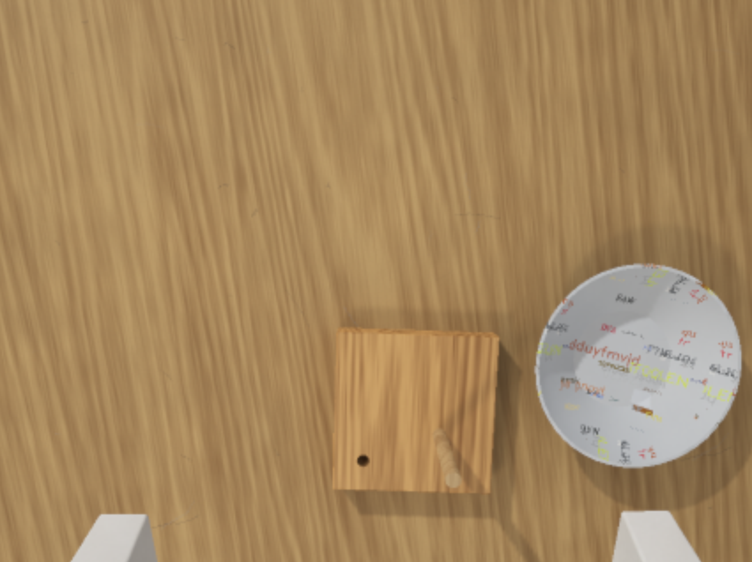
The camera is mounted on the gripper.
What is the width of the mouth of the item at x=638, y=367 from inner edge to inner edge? 0.09 meters
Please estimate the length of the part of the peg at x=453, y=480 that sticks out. 0.07 meters
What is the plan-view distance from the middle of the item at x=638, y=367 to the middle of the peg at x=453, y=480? 0.10 meters
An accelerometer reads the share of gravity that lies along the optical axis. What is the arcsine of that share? 86 deg
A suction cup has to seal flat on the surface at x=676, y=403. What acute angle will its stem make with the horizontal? 46 deg
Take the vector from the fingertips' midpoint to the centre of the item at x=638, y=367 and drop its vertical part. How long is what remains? 0.12 meters
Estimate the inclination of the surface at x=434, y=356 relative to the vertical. 90 deg
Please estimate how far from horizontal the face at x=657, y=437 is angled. 46 deg
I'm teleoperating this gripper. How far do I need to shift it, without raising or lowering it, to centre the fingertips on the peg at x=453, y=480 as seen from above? 0.06 meters
